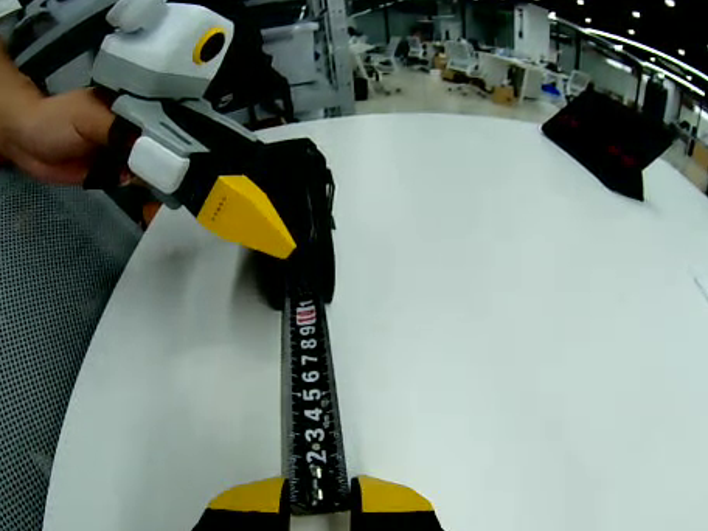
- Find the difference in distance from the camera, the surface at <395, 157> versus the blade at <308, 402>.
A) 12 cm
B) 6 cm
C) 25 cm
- C
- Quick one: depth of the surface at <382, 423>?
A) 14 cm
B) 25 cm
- A
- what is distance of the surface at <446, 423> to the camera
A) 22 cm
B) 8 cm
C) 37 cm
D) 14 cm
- D
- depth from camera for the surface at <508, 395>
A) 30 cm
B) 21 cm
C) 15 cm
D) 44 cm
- C
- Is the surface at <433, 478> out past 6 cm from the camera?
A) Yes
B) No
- A
